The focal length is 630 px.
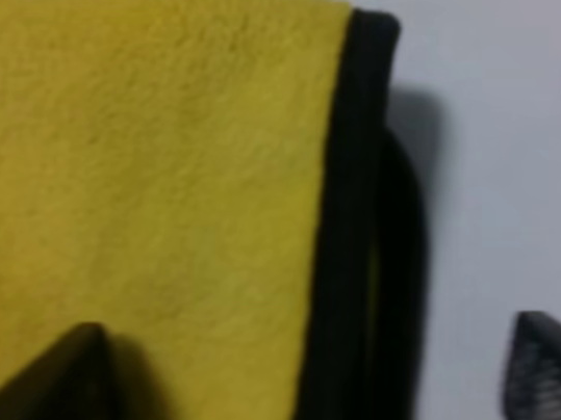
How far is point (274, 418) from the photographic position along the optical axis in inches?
4.04

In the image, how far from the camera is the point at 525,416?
0.334 feet

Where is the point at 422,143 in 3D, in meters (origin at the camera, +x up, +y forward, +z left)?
(0.014, 0.131, -0.029)

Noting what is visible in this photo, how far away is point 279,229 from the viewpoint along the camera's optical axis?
10.8 centimetres

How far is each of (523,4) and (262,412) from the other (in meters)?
0.102

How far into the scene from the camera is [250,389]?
105 millimetres

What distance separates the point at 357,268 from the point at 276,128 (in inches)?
1.11

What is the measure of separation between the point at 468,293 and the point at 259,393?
0.046 m

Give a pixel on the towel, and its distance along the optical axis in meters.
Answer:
(136, 168), 0.117 meters

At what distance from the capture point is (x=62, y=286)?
11.6 centimetres

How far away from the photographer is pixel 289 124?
11.0 centimetres

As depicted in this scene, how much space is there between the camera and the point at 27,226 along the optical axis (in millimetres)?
120

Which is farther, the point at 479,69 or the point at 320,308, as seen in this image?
the point at 479,69

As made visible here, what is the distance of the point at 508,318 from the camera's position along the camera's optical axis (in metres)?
0.121

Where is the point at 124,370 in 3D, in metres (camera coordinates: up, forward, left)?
(-0.028, 0.112, 0.027)

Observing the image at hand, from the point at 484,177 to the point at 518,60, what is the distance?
27mm
